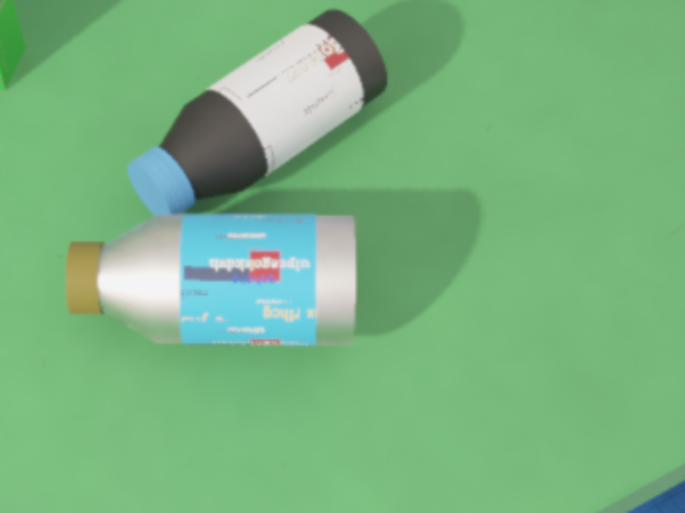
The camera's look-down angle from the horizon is 58 degrees.
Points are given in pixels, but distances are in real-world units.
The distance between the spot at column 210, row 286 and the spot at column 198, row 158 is 7.0 centimeters.
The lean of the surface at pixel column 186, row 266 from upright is 70 degrees.
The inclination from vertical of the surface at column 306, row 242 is 87 degrees.
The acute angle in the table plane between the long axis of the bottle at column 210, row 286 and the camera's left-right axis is 1 degree.
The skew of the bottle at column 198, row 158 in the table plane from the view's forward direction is 45 degrees.
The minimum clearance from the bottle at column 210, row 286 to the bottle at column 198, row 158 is 0.8 centimeters.
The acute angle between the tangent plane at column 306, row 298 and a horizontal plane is 47 degrees.
